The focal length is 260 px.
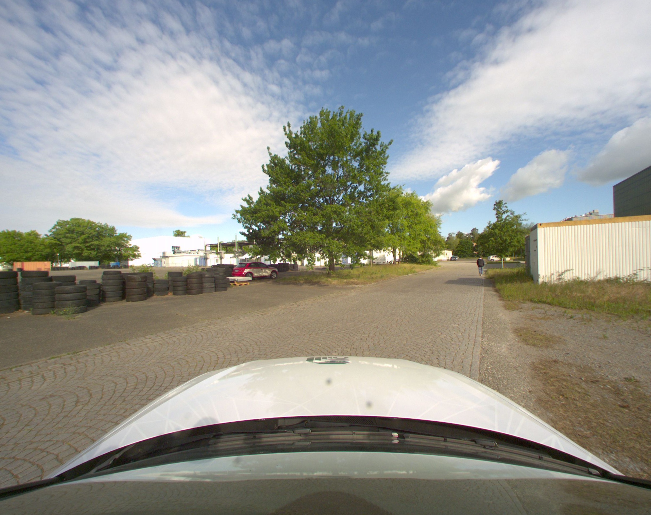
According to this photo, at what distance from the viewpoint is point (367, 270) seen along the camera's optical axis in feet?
77.2

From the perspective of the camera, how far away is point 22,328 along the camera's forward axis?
19.1 ft

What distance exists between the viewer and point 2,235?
258 feet

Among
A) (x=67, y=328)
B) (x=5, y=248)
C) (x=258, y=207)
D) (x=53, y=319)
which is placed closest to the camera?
(x=67, y=328)

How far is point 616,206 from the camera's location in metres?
35.1

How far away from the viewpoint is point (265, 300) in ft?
32.5

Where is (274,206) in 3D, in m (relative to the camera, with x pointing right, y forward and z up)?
(-3.21, 16.07, 3.17)

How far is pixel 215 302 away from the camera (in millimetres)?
9432

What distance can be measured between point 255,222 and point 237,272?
5.71 m

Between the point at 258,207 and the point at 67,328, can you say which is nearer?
the point at 67,328

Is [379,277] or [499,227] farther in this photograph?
[499,227]

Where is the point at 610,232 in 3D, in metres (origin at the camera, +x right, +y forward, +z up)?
(10.69, 9.76, 0.92)

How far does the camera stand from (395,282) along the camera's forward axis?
17499 millimetres

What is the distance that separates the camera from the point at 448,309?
742 centimetres

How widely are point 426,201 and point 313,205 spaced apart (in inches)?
799

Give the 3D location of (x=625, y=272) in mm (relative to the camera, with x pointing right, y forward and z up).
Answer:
(11042, 9550, -530)

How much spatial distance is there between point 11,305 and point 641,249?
21.3 m

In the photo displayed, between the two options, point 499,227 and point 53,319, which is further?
point 499,227

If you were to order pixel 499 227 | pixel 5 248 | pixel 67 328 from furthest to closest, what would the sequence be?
pixel 5 248
pixel 499 227
pixel 67 328

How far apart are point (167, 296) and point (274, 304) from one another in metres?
5.64

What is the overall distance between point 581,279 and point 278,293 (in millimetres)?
12317

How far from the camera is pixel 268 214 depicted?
14986 millimetres

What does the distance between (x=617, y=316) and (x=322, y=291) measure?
9.57 metres
